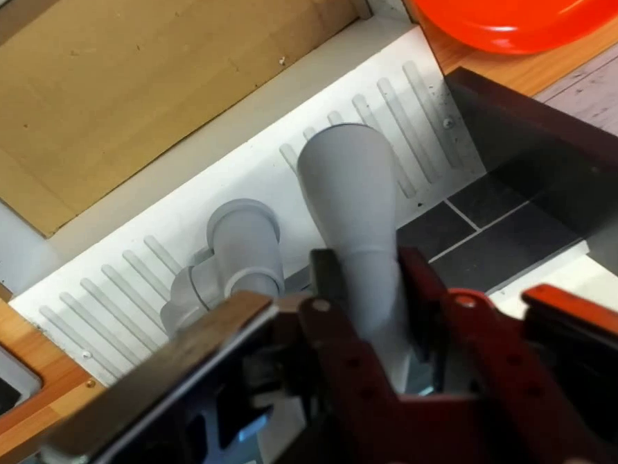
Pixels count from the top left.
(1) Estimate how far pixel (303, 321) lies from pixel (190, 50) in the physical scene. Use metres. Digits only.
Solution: 0.314
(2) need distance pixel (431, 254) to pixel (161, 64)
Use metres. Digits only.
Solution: 0.240
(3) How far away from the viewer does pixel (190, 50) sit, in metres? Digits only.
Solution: 0.375
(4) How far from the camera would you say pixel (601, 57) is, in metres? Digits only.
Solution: 0.315
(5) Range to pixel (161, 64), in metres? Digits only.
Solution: 0.376
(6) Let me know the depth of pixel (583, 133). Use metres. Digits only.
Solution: 0.218
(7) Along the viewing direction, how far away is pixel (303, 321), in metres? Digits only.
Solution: 0.117
